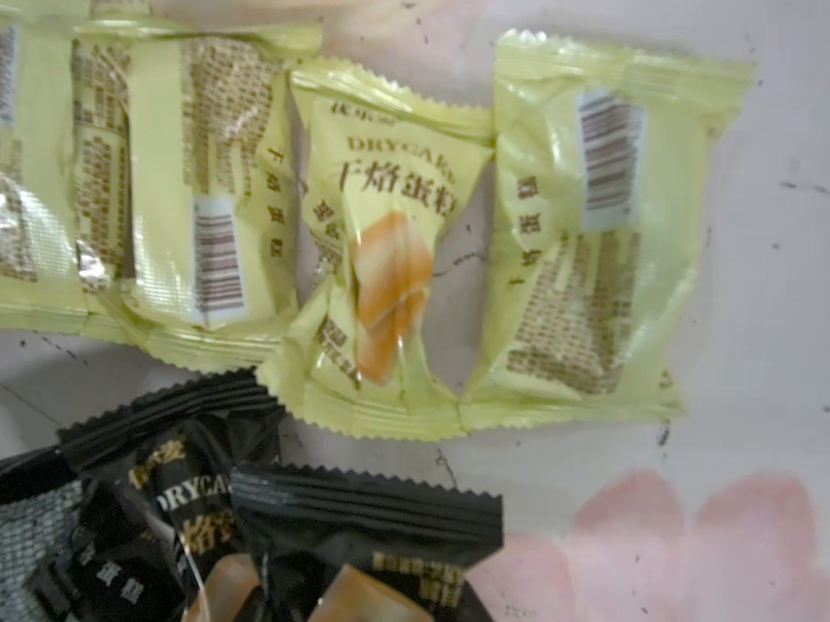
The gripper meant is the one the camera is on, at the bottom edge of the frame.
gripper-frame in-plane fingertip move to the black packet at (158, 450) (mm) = left by 45, up by 25
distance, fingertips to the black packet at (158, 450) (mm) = 54
